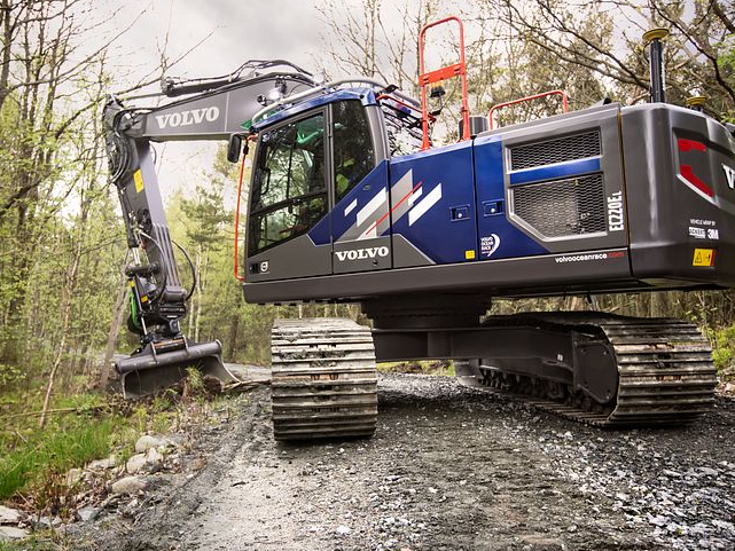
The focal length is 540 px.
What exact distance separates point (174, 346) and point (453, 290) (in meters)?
4.22

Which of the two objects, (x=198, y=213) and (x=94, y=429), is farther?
(x=198, y=213)

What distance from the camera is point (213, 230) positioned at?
2552 centimetres

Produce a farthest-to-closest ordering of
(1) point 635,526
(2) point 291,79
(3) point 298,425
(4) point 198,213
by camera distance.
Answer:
1. (4) point 198,213
2. (2) point 291,79
3. (3) point 298,425
4. (1) point 635,526

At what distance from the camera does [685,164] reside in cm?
356

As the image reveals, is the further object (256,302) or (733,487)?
(256,302)

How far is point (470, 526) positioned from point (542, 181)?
8.18ft

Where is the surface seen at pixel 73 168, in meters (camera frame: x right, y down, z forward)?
(-4.24, -1.54, 7.78)

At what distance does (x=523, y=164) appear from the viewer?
156 inches

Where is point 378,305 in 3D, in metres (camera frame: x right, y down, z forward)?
(0.11, 0.28, 5.02)

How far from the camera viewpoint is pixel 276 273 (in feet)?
16.3

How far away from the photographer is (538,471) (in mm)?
3079

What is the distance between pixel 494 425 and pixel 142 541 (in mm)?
2919

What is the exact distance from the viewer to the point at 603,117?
3691 mm

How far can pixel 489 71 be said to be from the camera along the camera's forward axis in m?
13.3

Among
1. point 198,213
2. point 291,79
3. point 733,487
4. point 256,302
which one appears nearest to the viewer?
point 733,487

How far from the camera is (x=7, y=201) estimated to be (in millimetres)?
7621

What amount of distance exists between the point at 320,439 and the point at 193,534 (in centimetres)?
170

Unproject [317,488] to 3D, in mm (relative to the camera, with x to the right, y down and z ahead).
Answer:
(-275, 1160, 2925)

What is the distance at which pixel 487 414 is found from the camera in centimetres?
494

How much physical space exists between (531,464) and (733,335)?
17.7 feet

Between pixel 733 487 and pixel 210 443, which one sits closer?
pixel 733 487

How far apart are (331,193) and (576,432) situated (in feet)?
8.99
